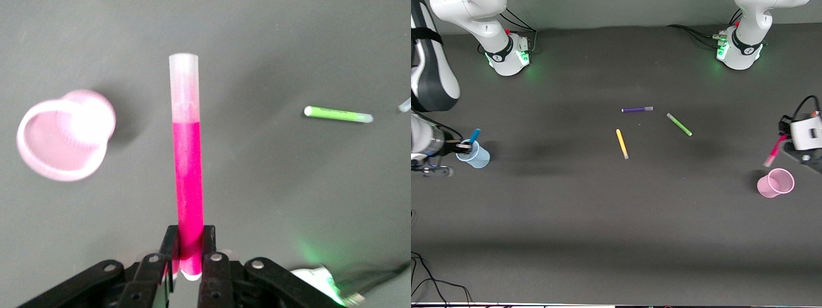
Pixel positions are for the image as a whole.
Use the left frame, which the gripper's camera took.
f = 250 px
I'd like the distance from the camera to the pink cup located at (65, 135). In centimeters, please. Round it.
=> 36 centimeters
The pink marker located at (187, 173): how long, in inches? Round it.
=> 5 inches
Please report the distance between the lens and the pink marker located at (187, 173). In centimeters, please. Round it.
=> 14 centimeters
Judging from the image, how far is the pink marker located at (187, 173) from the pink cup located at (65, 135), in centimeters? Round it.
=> 30 centimeters
